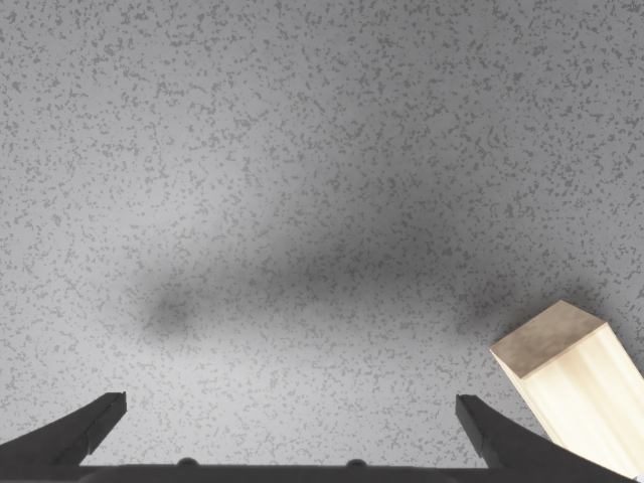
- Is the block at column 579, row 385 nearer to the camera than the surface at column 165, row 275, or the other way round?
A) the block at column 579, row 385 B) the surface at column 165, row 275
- A)
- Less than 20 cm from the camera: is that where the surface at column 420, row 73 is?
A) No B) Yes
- B)
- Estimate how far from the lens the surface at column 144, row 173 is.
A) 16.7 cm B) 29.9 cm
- A)
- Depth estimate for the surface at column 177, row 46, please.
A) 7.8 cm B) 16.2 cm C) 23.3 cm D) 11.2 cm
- B)
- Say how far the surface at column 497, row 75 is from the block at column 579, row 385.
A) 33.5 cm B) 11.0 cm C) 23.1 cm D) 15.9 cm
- B)
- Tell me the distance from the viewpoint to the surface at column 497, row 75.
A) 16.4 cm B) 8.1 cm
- A)
